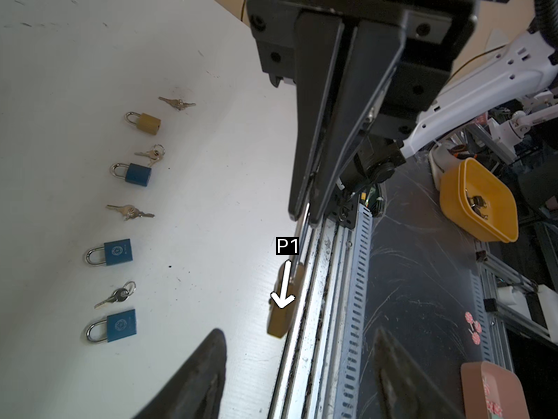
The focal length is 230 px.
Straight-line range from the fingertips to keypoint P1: 1.8 centimetres.
